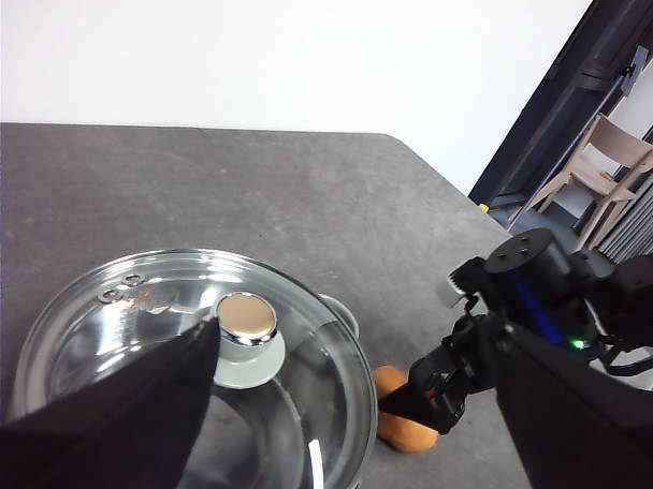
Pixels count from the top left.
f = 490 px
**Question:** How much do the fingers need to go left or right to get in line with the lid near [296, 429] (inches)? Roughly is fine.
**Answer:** left by 2 in

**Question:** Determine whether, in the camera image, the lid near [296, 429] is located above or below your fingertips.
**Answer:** below

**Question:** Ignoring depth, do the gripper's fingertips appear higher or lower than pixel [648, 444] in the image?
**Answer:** higher

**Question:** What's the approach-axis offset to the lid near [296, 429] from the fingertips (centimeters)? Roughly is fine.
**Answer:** 23 cm

